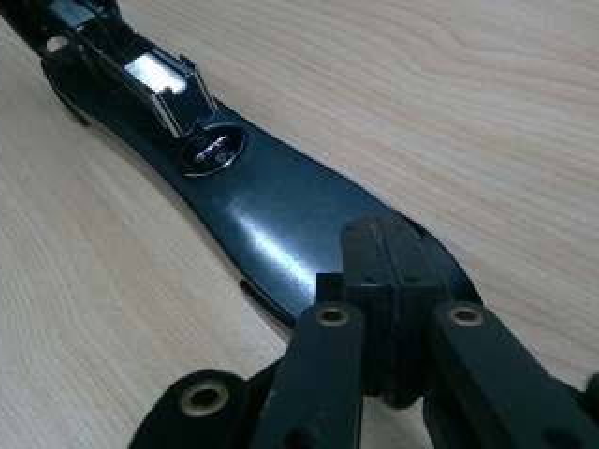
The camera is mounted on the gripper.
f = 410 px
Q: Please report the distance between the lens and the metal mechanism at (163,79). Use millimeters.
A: 138 mm.
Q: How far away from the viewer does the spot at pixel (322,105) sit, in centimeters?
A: Maybe 18.2 cm.
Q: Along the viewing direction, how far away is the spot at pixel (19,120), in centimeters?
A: I'd say 22.4 cm.
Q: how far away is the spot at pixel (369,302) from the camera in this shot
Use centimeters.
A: About 7.3 cm from the camera.
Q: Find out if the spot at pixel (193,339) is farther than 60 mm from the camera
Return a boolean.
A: True
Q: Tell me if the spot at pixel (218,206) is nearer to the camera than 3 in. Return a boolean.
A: False
